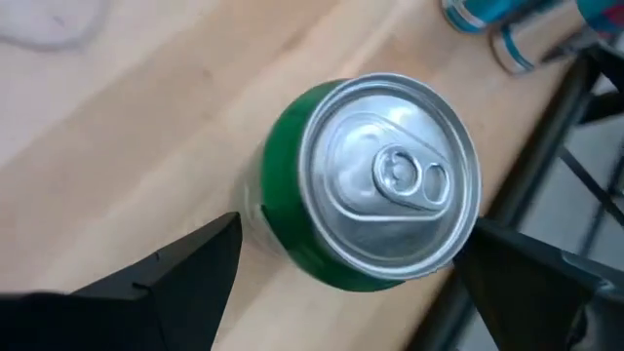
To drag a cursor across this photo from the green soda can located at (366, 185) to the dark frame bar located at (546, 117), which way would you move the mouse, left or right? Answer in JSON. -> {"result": "right"}
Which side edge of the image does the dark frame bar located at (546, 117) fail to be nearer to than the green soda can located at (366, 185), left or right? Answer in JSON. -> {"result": "left"}
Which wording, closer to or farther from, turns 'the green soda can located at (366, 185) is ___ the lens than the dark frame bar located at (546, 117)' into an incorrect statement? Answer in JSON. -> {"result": "farther from"}
